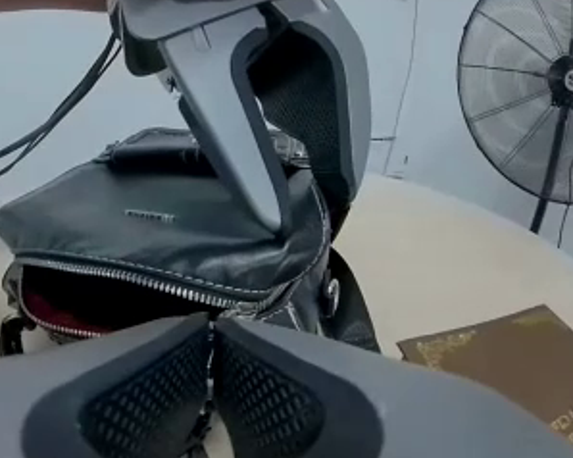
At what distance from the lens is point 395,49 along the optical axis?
4.050 ft

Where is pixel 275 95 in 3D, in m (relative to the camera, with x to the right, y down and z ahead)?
(-0.004, -0.080, 0.164)

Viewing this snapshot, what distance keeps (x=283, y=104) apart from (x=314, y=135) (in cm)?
2.9

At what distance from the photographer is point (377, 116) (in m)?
1.362

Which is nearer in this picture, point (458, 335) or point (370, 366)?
point (370, 366)

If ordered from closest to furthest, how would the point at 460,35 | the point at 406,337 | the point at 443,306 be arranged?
1. the point at 406,337
2. the point at 443,306
3. the point at 460,35

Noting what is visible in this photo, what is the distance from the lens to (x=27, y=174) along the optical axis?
2.478ft

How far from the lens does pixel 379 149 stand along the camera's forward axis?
4.772 feet

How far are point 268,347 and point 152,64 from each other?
0.141 metres

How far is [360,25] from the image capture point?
1.125 metres

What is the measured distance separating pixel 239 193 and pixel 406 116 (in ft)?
4.969

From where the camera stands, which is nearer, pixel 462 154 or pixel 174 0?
pixel 174 0

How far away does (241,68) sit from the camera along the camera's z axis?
0.364ft

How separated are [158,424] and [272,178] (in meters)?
0.100

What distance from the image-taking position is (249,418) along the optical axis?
0.293 ft

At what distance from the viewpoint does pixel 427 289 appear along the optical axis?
1.044 feet

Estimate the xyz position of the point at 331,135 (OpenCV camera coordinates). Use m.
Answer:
(0.025, -0.048, 0.149)
